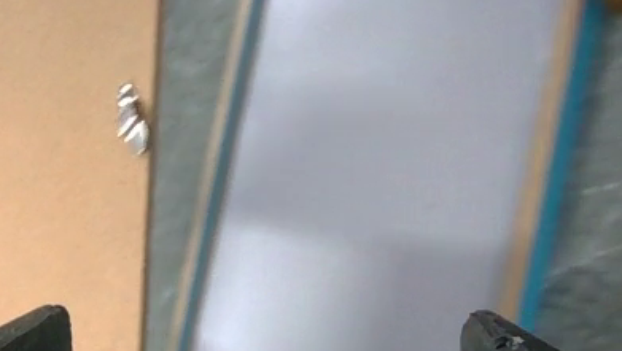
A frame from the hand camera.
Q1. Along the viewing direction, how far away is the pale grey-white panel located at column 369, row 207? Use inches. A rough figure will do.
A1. Approx. 20 inches.

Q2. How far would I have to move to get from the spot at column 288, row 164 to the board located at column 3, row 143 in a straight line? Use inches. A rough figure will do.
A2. Approx. 13 inches.

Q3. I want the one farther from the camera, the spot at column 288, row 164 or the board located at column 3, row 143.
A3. The spot at column 288, row 164.

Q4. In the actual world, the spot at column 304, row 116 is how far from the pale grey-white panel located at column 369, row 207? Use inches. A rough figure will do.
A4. Approx. 5 inches.

